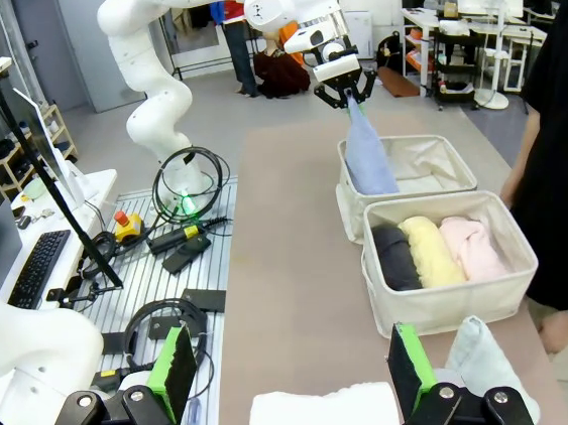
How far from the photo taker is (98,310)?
0.93 meters

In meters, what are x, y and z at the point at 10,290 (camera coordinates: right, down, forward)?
(-0.872, 0.238, 0.910)

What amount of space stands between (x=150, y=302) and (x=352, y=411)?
62.7cm

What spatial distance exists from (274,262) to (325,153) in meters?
0.43

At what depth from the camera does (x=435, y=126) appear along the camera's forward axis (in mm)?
2788

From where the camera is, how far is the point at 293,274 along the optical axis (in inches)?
29.54

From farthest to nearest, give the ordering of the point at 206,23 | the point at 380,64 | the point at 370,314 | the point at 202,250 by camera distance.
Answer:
1. the point at 206,23
2. the point at 380,64
3. the point at 202,250
4. the point at 370,314

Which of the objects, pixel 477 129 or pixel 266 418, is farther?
pixel 477 129

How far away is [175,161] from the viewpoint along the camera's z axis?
3.483 ft

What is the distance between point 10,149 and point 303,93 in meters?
2.81

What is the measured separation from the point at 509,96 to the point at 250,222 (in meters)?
3.52

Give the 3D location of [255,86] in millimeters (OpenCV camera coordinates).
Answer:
(-300, -1325, 3666)

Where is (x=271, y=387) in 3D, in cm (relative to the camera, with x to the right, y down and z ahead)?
(-2.2, 29.6, 57.1)

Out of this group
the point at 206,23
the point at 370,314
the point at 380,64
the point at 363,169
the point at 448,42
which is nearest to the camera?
the point at 370,314

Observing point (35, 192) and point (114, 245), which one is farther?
point (35, 192)

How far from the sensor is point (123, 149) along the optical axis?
3175mm

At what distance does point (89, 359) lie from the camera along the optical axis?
1.452ft

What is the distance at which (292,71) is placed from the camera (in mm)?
3429

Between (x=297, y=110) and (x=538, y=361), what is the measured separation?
3058 mm

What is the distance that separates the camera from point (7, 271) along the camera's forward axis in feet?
3.14

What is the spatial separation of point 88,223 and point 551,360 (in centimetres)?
199.4

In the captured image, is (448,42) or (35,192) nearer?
(35,192)

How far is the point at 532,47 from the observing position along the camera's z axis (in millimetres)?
2716
